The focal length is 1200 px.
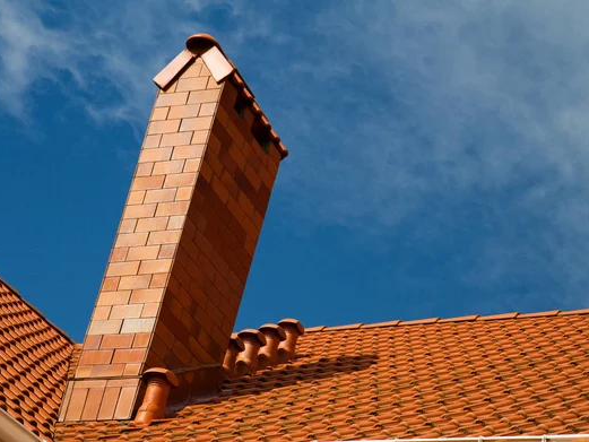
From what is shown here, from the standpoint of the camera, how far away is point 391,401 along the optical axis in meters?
11.0

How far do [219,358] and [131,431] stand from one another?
1874 mm

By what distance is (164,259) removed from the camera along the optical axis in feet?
40.9

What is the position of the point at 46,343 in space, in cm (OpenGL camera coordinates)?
(-293, -144, -1418)

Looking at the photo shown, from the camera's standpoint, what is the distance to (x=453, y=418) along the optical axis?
991cm

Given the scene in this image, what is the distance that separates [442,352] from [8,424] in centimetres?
556

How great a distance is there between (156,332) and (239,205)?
225cm

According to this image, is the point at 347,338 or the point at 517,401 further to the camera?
the point at 347,338

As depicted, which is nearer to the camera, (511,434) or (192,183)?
(511,434)

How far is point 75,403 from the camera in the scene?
11.8m

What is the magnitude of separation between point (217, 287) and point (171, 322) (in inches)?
38.3

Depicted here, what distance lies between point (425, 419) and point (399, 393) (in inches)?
51.5

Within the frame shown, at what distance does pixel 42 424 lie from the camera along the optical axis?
1102 centimetres

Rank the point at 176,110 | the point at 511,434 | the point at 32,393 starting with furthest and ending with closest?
1. the point at 176,110
2. the point at 32,393
3. the point at 511,434

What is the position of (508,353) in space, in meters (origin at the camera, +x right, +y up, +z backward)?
(2.21, -1.37, -12.50)

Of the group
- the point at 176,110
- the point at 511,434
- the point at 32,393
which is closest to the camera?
the point at 511,434

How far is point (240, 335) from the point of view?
44.5 ft

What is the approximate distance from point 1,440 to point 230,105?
5812 mm

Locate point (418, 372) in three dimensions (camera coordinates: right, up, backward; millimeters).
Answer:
(1258, -1532, -12190)

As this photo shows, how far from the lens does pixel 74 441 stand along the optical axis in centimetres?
1090

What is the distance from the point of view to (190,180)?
13.0 metres

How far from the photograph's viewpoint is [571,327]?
13.4 m
